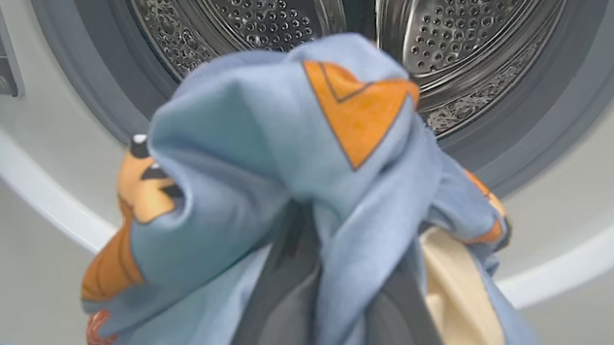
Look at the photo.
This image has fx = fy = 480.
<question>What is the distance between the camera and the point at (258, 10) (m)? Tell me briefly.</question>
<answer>The camera is separated from the point at (258, 10) by 0.643 m.</answer>
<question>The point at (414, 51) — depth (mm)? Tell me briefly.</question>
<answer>Measured from the camera, the point at (414, 51) is 622 mm away.</answer>
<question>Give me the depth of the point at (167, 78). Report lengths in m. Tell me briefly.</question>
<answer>Measured from the camera, the point at (167, 78) is 0.368 m away.</answer>
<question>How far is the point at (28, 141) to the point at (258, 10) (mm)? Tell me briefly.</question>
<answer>The distance from the point at (28, 141) to the point at (258, 10) is 399 mm.</answer>
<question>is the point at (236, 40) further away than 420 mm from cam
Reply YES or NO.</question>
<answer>YES</answer>
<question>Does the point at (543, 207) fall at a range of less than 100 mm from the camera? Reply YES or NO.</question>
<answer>NO</answer>
